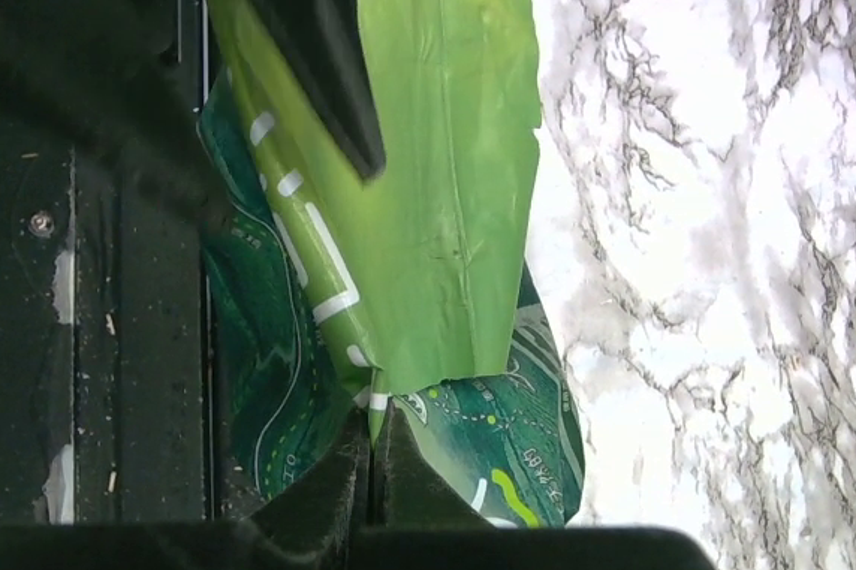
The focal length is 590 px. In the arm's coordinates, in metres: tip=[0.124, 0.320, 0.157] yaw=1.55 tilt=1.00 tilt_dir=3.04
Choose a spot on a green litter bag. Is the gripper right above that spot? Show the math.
Green litter bag: at (394, 287)
Where the gripper would land: (354, 420)
Error right in the image ≈ 0.003 m
Error up in the image ≈ 0.035 m
Image right, in the arm's axes = (cos(yaw), sin(yaw)) = (cos(1.55), sin(1.55)) = (0.021, 1.000)
Image up, in the arm's axes = (-sin(yaw), cos(yaw)) = (-1.000, 0.021)
Move = error right × image right + error up × image up = 0.003 × (0.021, 1.000) + 0.035 × (-1.000, 0.021) = (-0.035, 0.004) m
Target = tip + move = (0.124, 0.320) + (-0.035, 0.004) = (0.089, 0.324) m
Length of the move = √((-0.035)² + 0.004²) = 0.035 m
Lined up (within 0.02 m)? 0.035 ≥ 0.02, so no
